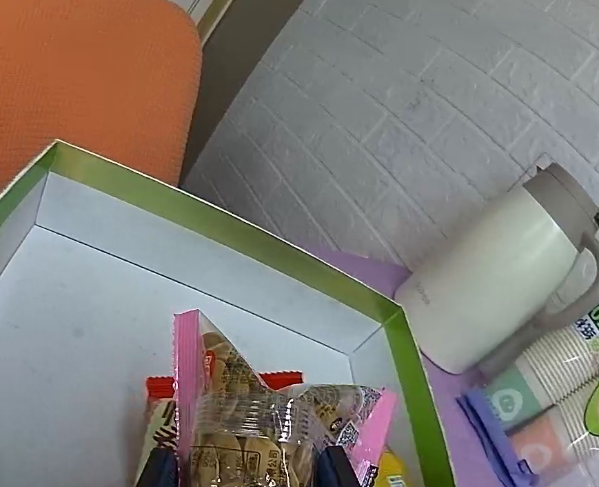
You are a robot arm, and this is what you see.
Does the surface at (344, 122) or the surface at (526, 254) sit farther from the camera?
surface at (344, 122)
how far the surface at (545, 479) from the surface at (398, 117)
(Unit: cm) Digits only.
55
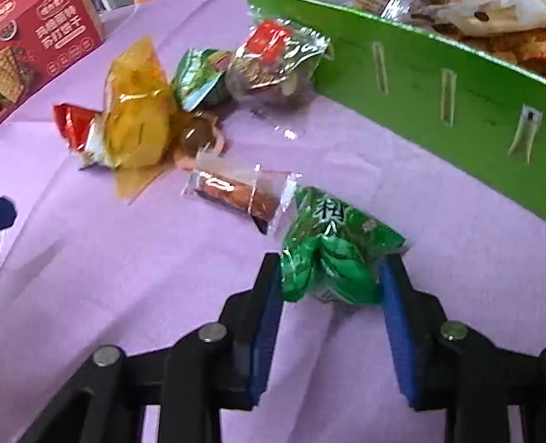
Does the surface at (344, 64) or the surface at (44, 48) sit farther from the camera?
surface at (44, 48)
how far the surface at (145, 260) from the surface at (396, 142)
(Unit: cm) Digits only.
15
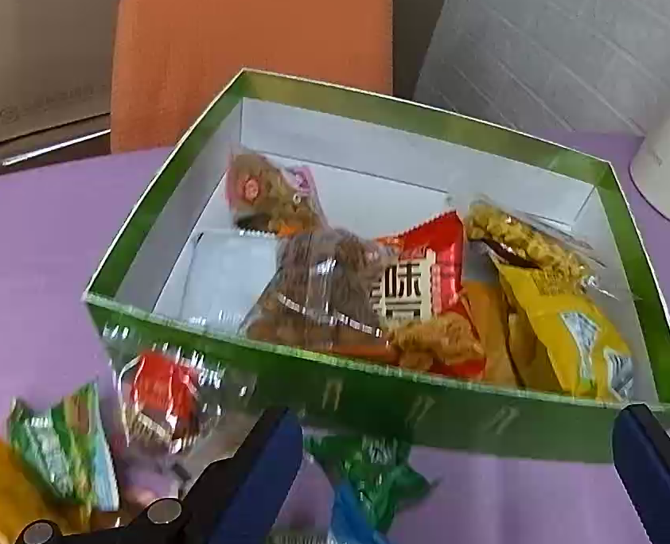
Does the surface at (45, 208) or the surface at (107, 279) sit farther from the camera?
surface at (45, 208)
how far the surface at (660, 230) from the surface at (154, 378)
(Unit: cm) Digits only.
43
